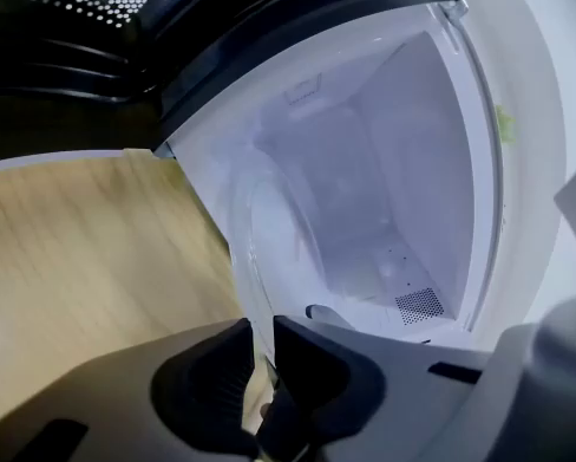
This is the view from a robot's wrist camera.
What is the distance between the camera and pixel (175, 285) (metres)? -> Around 0.114 m.
What distance is pixel (236, 89) from the camera at (metres)? -> Around 0.095 m.
Tell me the distance between the camera and pixel (346, 190). (Unit: metres) -> Around 0.385 m.
